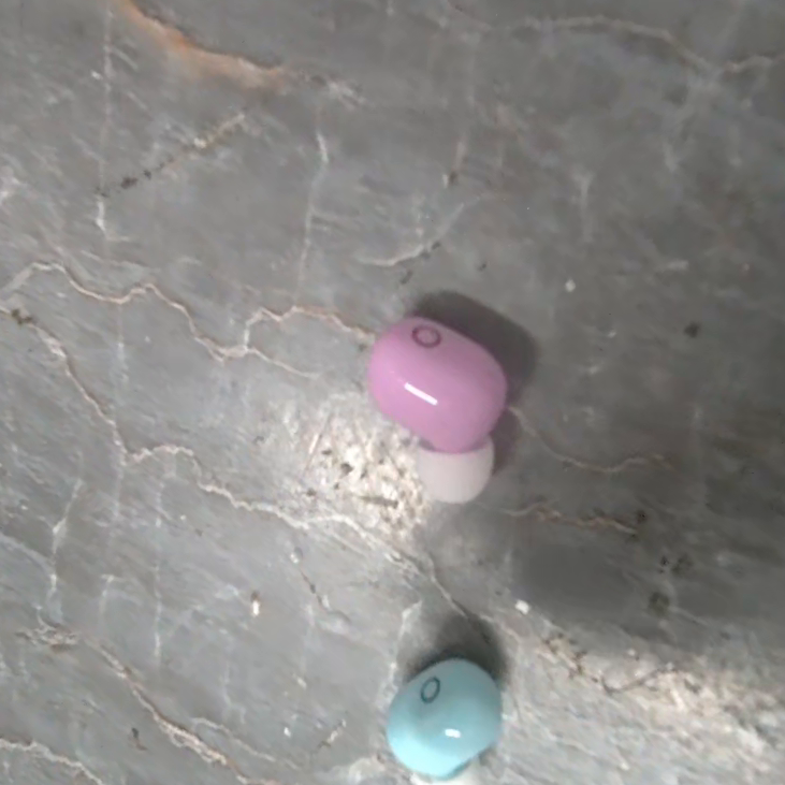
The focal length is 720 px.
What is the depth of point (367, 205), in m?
0.112
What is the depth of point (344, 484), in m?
0.127
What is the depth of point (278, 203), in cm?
11.6
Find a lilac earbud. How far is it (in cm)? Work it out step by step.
Position in the image: (437, 379)
Edge pixels: (400, 322), (490, 472)
Apparent size = sqrt((490 - 400)**2 + (472 - 322)**2) = 175 px
True size ~ 2.5 cm
Depth = focal length * true size / apparent size = 720 * 2.5 / 175 = 10.3 cm
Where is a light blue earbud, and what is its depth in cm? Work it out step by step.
Position in the image: (445, 710)
Edge pixels: (418, 783), (469, 663)
Apparent size = sqrt((469 - 418)**2 + (783 - 663)**2) = 130 px
True size ~ 2.1 cm
Depth = focal length * true size / apparent size = 720 * 2.1 / 130 = 11.6 cm
